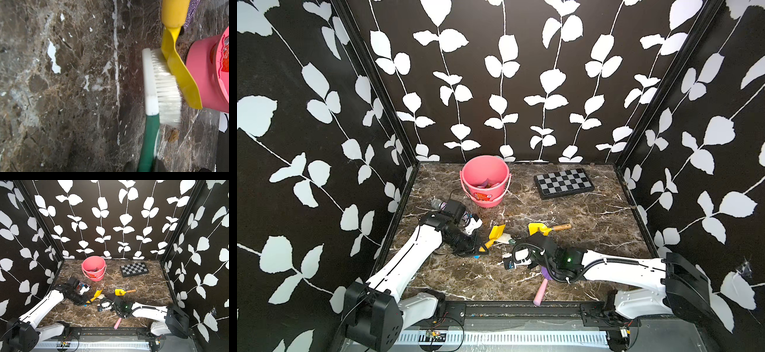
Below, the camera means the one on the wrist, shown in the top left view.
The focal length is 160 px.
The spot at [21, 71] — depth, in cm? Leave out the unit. 16.0
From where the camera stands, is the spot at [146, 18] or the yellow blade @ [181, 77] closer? yellow blade @ [181, 77]
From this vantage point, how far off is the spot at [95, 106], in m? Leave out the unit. 0.208
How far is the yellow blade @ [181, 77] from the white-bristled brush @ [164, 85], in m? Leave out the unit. 0.017
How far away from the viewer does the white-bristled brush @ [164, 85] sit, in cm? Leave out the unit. 12.1
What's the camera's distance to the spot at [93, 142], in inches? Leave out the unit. 8.3
